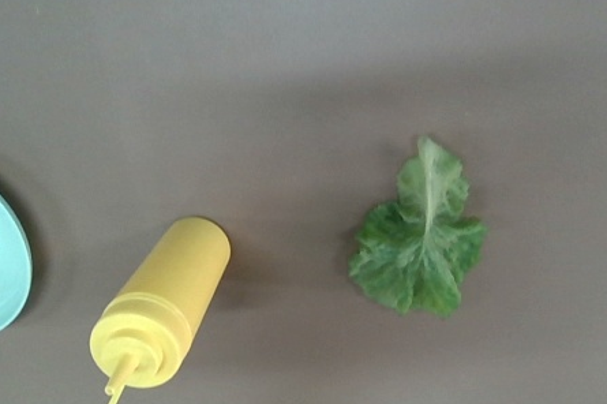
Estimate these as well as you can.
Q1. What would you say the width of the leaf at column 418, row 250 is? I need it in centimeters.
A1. Close to 10.7 cm.

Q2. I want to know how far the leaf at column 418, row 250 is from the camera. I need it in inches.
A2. Depth: 18.5 in.

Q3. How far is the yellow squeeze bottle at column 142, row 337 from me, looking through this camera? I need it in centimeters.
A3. Somewhere near 33.3 cm.

